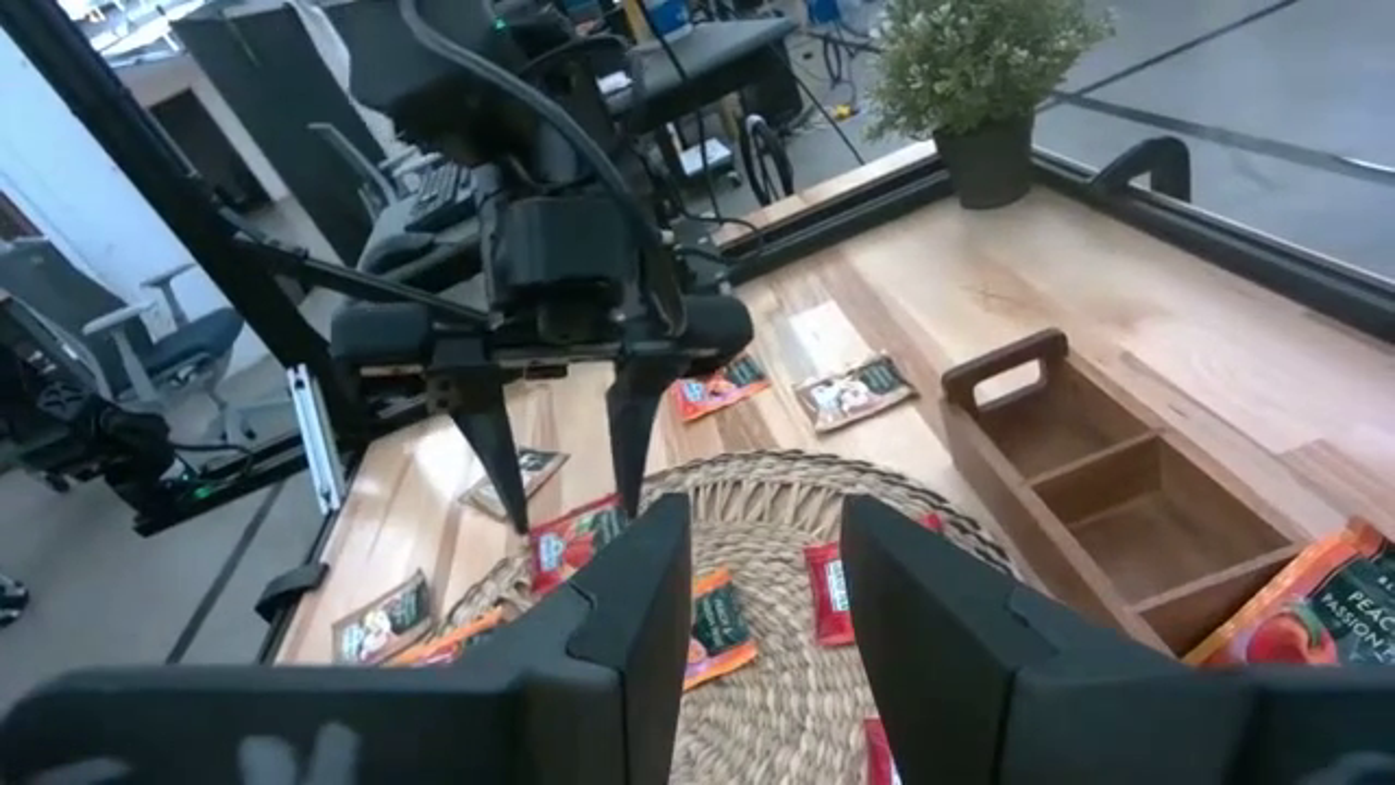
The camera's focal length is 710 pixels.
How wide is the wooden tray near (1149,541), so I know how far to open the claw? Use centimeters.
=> 9.0
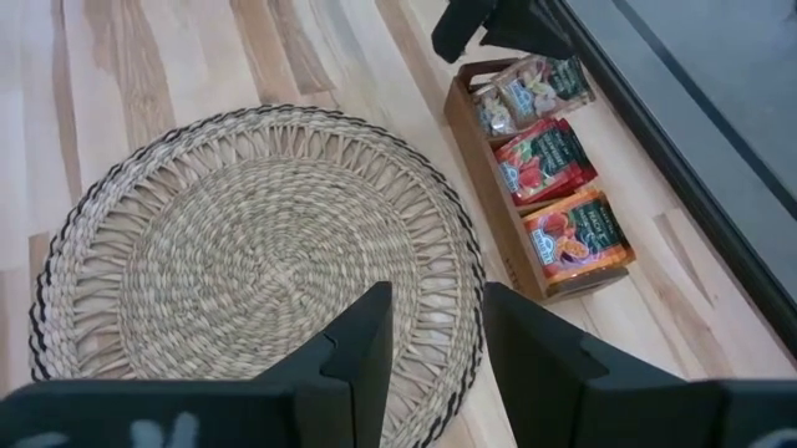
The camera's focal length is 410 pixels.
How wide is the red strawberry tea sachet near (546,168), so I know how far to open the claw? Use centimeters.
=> 7.3
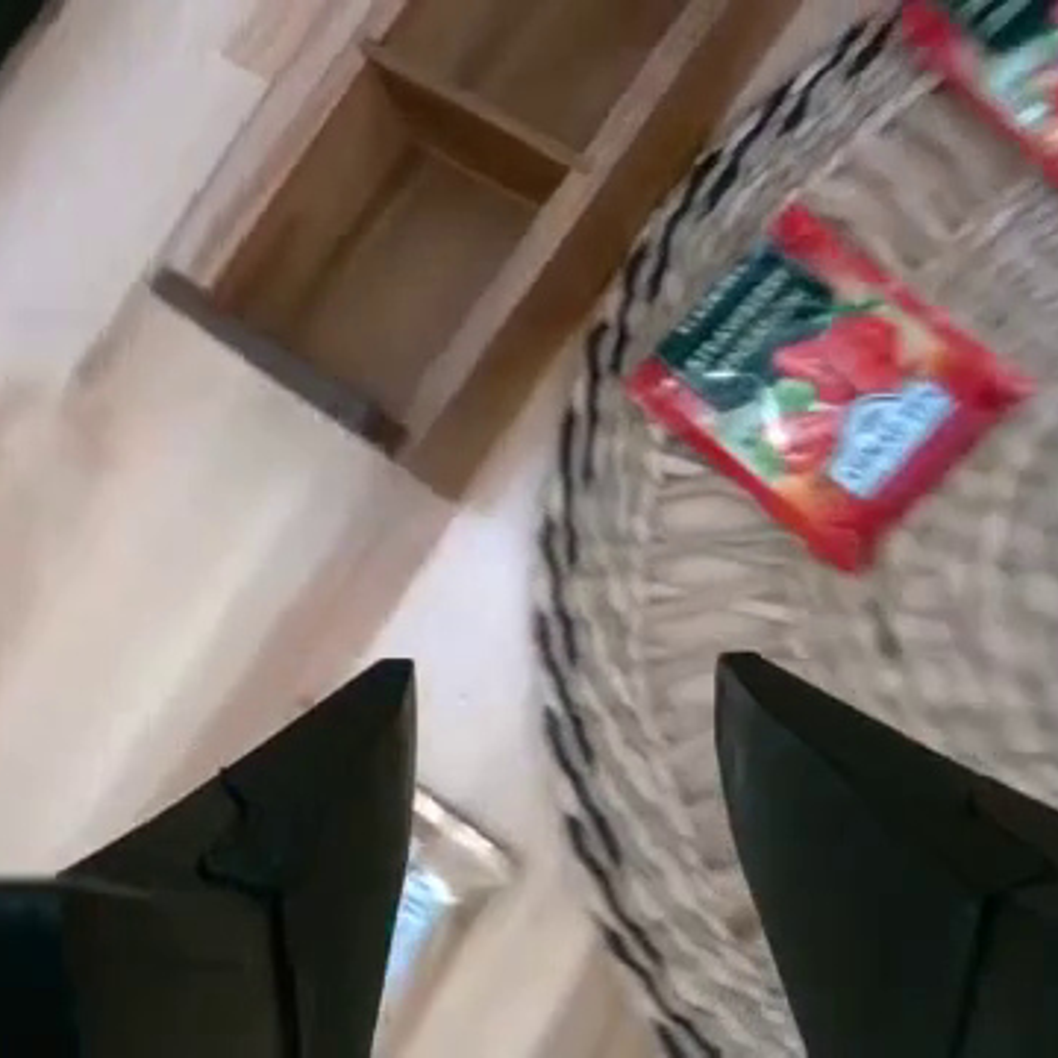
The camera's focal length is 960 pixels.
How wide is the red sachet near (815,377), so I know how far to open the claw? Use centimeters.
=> 7.3
